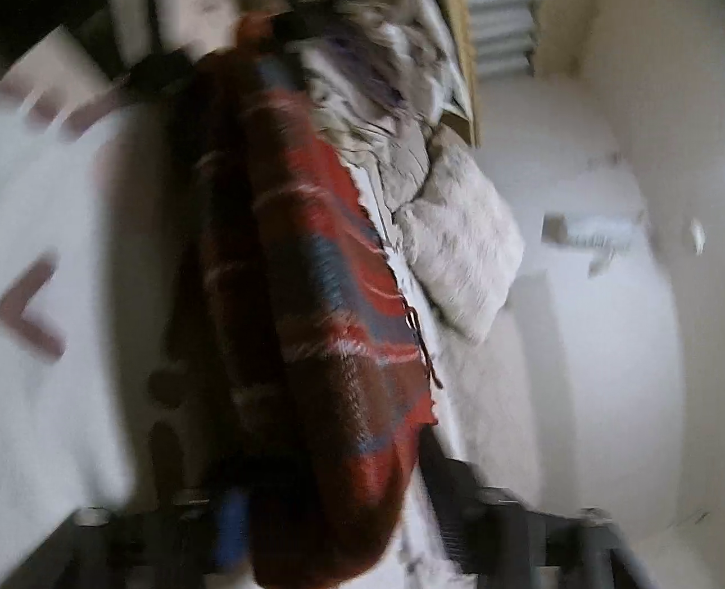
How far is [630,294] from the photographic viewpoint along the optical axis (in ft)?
3.583

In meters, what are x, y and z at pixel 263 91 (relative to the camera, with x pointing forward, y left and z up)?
(0.107, 0.034, 0.075)

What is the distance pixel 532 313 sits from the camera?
1.228 meters

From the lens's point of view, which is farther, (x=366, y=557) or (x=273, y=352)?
(x=273, y=352)

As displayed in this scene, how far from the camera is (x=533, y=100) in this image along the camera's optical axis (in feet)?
3.976

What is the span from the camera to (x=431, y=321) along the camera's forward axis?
0.766 m

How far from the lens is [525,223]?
1.243 m

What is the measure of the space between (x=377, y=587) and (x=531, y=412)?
37.52 inches

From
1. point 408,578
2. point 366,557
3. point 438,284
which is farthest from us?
point 438,284

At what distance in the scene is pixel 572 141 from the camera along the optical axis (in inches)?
45.98

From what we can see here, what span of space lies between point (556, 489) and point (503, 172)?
4.395 feet

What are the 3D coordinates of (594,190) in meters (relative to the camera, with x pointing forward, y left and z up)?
(1.144, -0.947, 0.457)

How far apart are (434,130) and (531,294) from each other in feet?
2.383

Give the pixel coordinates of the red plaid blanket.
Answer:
(319, 315)

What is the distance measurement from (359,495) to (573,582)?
0.186ft

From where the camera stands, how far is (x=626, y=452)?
105.7 centimetres

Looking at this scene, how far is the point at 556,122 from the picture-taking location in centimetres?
118.6

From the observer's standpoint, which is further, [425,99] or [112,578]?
[425,99]
